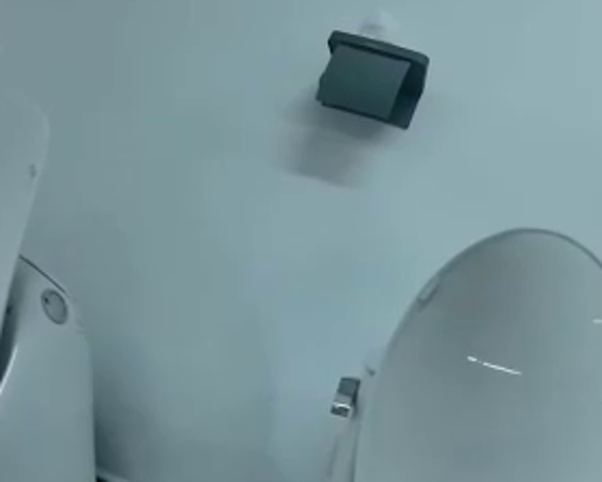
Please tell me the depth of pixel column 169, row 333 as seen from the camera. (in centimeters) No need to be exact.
Around 72 centimeters.
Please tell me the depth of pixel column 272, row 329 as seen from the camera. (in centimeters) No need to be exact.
Around 65 centimeters.
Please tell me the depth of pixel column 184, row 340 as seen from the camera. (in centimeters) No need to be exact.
Around 70 centimeters.
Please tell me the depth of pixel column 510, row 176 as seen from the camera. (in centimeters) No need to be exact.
Around 57 centimeters.
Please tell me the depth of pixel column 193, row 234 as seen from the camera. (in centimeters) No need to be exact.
Around 73 centimeters.
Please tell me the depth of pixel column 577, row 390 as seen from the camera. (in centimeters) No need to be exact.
Around 25 centimeters.
